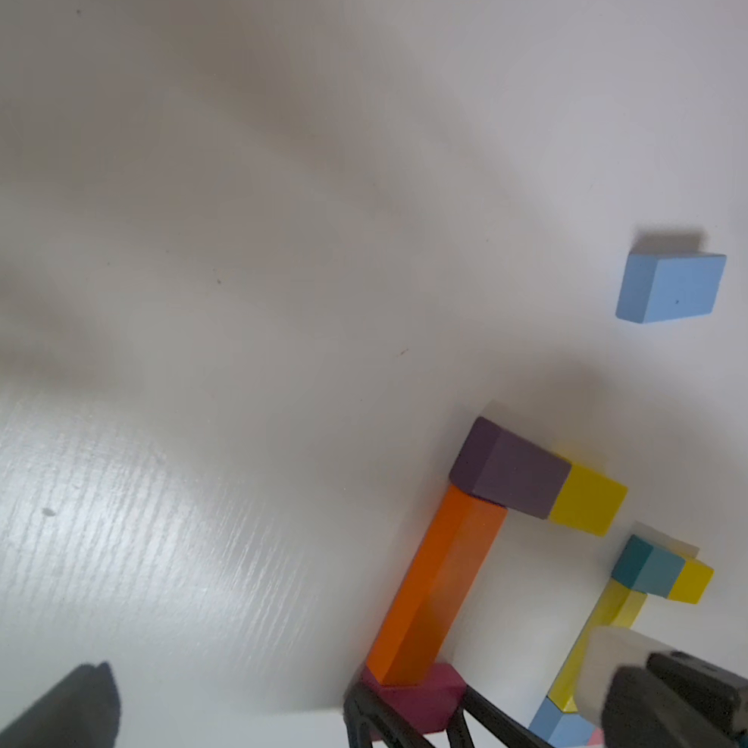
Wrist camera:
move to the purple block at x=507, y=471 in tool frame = Right by 6.3 cm, down by 3.5 cm and forward by 12.2 cm
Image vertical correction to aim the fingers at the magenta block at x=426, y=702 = Down
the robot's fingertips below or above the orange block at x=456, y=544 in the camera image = Below
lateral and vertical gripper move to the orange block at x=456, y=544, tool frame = Right by 4.1 cm and down by 6.1 cm
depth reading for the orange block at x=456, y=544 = 22.0 cm
